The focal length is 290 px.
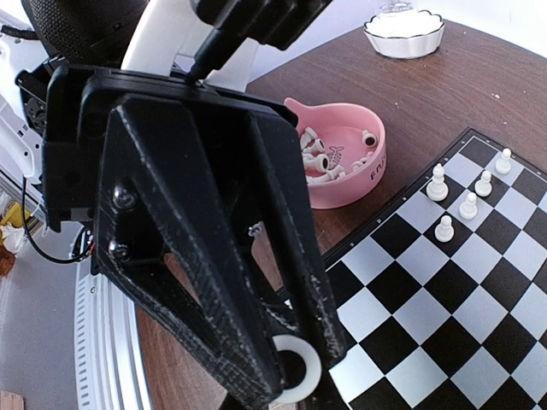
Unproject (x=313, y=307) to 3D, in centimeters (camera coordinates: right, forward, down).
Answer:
(0.9, 6.8, 2.6)

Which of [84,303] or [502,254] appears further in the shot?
[84,303]

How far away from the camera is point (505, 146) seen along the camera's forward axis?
0.796 ft

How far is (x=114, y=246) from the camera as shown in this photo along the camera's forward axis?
0.261 ft

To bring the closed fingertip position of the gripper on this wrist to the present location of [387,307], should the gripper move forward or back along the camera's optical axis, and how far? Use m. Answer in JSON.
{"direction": "forward", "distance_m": 0.102}

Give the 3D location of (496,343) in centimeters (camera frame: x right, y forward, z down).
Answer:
(15.0, 14.3, 9.7)

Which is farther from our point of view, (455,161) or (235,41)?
(455,161)

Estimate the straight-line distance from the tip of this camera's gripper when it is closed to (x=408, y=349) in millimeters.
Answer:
127

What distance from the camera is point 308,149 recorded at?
328 millimetres

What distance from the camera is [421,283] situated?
0.636 feet

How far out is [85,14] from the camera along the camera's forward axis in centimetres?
9.4

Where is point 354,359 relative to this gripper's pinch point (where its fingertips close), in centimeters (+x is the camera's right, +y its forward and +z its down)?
(5.3, 8.9, 5.7)

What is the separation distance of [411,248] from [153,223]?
19.8 cm

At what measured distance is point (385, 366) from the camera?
169 millimetres

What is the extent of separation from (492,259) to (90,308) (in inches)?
18.44

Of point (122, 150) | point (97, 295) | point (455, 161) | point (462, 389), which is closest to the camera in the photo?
point (122, 150)

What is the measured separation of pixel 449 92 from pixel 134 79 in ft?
1.260

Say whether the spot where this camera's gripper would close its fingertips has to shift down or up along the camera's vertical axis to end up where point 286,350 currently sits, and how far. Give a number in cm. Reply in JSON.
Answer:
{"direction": "up", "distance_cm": 2.1}

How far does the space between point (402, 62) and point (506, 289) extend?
1.228 feet

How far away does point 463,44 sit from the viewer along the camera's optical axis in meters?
0.376

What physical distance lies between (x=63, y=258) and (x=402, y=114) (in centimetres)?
60.5

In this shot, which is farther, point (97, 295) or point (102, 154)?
point (97, 295)

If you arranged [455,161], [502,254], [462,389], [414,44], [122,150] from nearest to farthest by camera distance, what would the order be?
[122,150] < [462,389] < [502,254] < [455,161] < [414,44]

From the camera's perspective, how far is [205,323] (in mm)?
70

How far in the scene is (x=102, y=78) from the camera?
0.219 ft

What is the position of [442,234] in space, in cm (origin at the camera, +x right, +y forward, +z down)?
(12.9, 20.2, 2.5)

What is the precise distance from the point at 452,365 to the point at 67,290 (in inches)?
20.27
